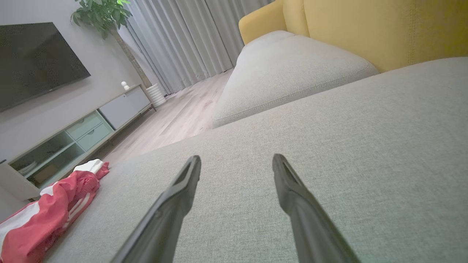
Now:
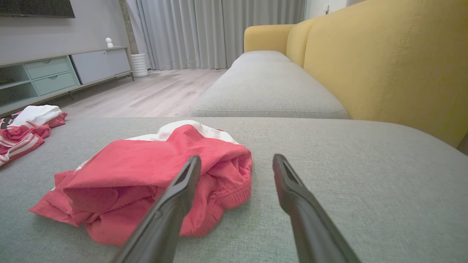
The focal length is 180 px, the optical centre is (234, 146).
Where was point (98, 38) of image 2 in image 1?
[115, 85]
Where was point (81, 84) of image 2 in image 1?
[115, 130]
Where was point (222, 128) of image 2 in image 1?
[243, 132]
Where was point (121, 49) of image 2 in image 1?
[137, 87]
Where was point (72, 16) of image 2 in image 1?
[88, 74]
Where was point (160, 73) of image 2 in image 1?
[176, 95]
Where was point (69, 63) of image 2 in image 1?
[99, 115]
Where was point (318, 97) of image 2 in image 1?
[336, 62]
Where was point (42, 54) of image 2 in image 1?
[76, 116]
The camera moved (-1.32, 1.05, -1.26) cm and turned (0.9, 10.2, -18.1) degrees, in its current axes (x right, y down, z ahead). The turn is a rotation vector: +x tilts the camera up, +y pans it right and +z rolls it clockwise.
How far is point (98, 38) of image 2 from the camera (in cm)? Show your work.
In image 1: (115, 85)
Lens distortion: small
Without the rotation = (115, 85) rotated by (-0.9, -10.2, 18.1) degrees = (94, 36)
Parallax in x = 94 − 98 = -4 px, too small to triangulate
Estimated depth ≈ 250.8 cm
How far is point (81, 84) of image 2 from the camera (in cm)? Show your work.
In image 1: (115, 130)
Lens distortion: too large to triangulate
Estimated depth ≈ 198.3 cm
